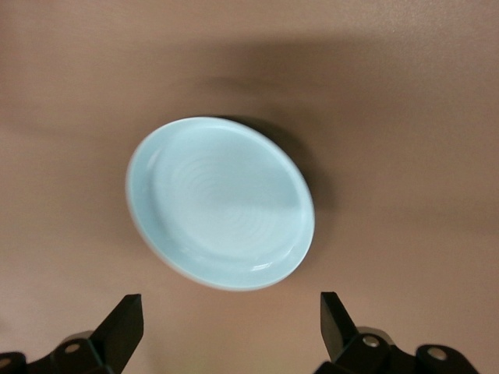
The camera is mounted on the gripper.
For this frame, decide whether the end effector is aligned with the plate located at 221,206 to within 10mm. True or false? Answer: False.
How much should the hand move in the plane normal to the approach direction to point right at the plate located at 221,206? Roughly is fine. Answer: Left: 18mm, then up: 26mm.
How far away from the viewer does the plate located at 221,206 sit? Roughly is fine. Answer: 299mm.
